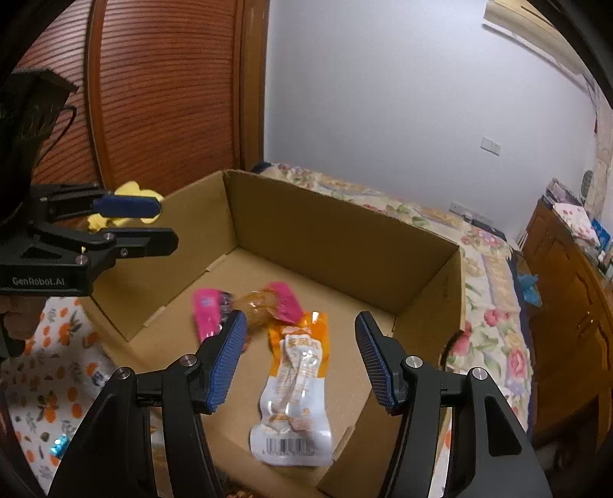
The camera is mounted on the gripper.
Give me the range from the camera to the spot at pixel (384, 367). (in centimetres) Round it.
7 centimetres
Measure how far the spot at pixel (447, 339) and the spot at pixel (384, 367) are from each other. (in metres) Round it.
0.09 metres
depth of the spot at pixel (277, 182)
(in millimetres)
264 millimetres
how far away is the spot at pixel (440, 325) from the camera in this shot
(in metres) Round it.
0.15 metres
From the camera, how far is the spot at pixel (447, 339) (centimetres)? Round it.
13 centimetres
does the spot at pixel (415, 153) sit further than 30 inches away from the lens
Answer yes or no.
yes
